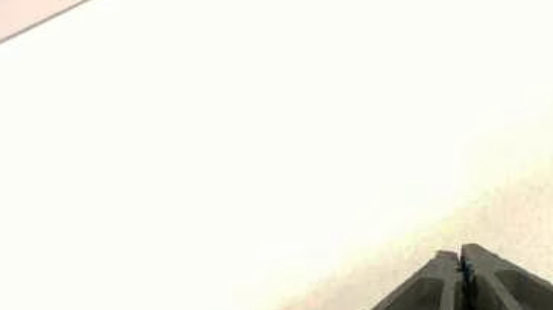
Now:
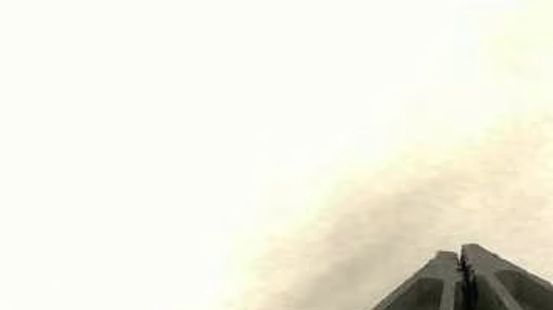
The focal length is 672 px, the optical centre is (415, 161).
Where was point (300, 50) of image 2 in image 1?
[367, 61]
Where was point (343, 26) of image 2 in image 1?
[401, 47]
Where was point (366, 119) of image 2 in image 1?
[412, 117]
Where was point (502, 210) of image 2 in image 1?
[510, 195]
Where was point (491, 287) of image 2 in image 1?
on the gripper
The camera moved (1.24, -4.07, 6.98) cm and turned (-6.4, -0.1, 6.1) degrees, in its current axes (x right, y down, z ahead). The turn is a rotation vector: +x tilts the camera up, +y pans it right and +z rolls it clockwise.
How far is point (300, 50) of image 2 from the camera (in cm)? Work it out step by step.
Match in image 1: (367, 61)
Lens distortion: small
Without the rotation = (367, 61) rotated by (6.4, 0.1, -6.1) degrees = (352, -11)
Disparity in y = -11 - 50 = -61 px
Pixels from centre = -11 - 161 = -172 px
Depth = (focal length * move down - pixels from centre * move ahead) / disparity = (672 * (-4.07) - (-172) * 6.98) / (-61) = (-2735.04 - (-1200.56)) / (-61) = -1534.48 / (-61) = 25.2 cm
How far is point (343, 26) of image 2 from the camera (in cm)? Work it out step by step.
Match in image 1: (401, 47)
Lens distortion: small
Without the rotation = (401, 47) rotated by (6.4, 0.1, -6.1) degrees = (385, -30)
Disparity in y = -30 - 26 = -56 px
Pixels from centre = -30 - 161 = -191 px
Depth = (focal length * move down - pixels from centre * move ahead) / disparity = (672 * (-4.07) - (-191) * 6.98) / (-56) = (-2735.04 - (-1333.18)) / (-56) = -1401.86 / (-56) = 25.0 cm
